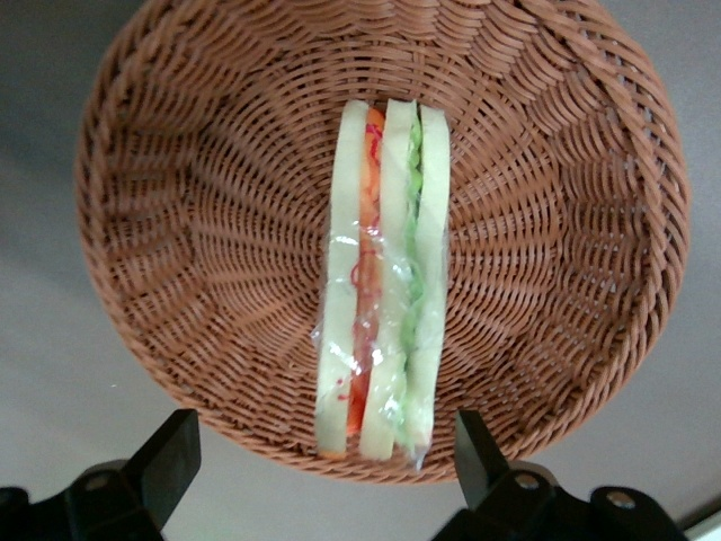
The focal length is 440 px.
[request] Left or right: in which direction does the round reddish-brown wicker basket at (219, 96) need to move to be horizontally centred, with the camera kept still?
[reply] right
[request] gripper close to the plastic-wrapped sandwich: should it move right or left to line up?
[reply] right
[request] The round reddish-brown wicker basket at (219, 96) won't move. To reach it, does the plastic-wrapped sandwich go up or down in the image?
[reply] up
